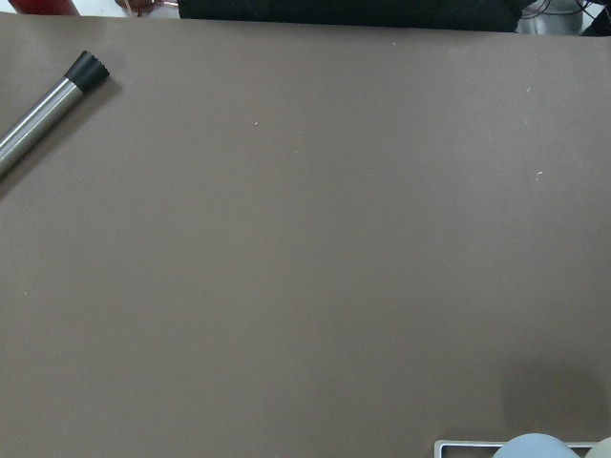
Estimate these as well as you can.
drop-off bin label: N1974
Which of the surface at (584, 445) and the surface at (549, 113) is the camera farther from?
the surface at (549, 113)
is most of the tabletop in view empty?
yes, most of the tabletop is bare.
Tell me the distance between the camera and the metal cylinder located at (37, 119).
17.2 inches
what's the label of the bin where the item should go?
it should go in the bin labelled N1974.
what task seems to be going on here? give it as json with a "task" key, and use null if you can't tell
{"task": null}
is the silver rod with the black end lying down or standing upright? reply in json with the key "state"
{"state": "lying down"}
